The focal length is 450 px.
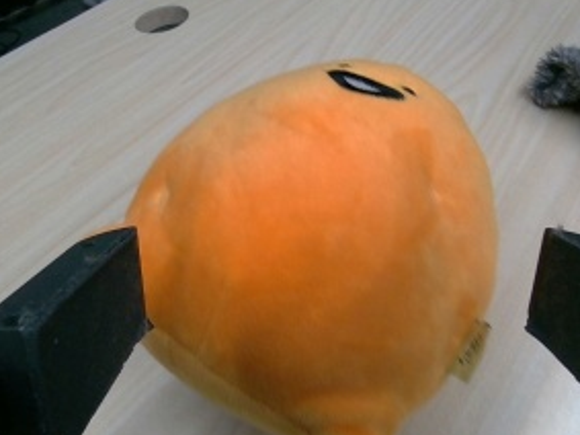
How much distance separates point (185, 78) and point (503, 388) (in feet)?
0.958

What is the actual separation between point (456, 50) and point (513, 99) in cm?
6.5

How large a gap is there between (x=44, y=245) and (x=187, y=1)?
0.282 meters

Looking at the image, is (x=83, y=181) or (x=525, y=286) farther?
(x=83, y=181)

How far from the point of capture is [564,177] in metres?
0.240

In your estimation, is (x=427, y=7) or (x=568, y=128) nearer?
(x=568, y=128)

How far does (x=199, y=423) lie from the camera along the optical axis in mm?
183

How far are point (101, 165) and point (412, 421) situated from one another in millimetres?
236

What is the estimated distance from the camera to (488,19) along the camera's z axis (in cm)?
34.4

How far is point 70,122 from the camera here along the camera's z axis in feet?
1.064

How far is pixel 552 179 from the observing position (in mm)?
240

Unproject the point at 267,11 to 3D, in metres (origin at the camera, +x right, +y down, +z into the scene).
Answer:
(-0.020, -0.182, 0.392)

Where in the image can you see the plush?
(324, 249)

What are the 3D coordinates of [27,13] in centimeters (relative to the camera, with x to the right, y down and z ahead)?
(-117.2, -91.2, 199.2)

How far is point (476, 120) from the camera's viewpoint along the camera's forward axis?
0.903 ft

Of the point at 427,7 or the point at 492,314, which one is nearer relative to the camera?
the point at 492,314

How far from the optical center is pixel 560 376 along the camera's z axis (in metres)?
0.177

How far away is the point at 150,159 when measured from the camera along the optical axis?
0.288m
